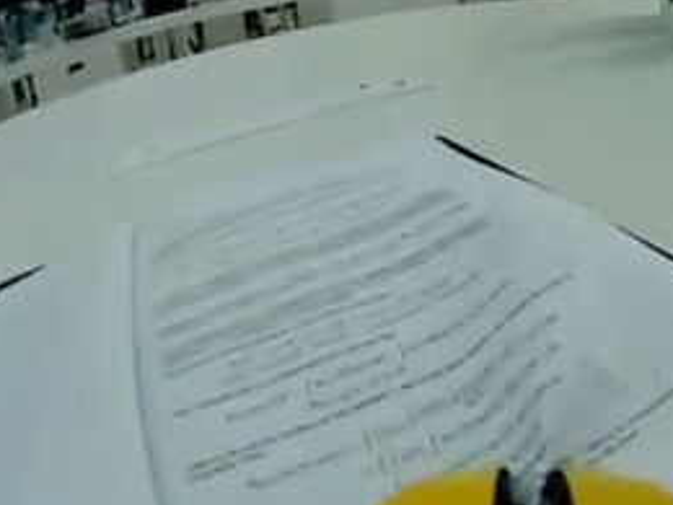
the point at <301, 71> z distance from camera (inches): 24.4
range offset the point at <449, 55> behind the point at <562, 343> (inches): 16.9
dist the printed page near <374, 330> to the point at <562, 343> (inches): 2.4
the printed page near <374, 330> camera distance (inches): 6.9
depth reading for the point at <472, 260> (inches): 7.7
range to the point at <604, 91> (inches): 15.4
further back: the point at <146, 182> or the point at <550, 405>: point at <146, 182>
